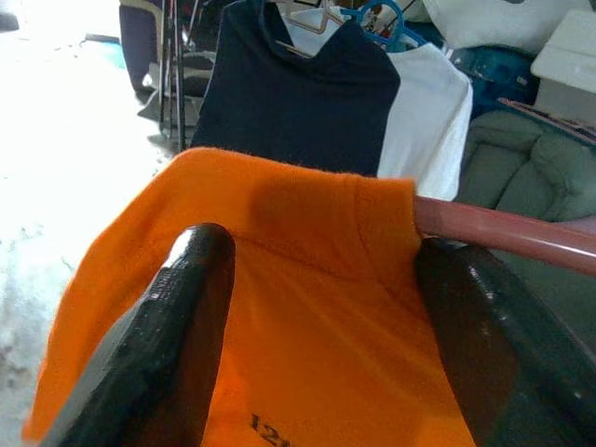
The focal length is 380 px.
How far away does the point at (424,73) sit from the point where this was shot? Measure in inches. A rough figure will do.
approximately 26 inches
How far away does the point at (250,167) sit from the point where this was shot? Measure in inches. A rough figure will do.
approximately 4 inches
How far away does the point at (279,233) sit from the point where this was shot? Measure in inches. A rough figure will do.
approximately 4 inches
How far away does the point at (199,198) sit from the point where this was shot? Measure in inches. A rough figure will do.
approximately 4 inches
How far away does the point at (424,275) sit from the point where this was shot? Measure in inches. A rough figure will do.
approximately 4 inches
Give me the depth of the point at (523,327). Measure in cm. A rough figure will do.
approximately 6 centimetres
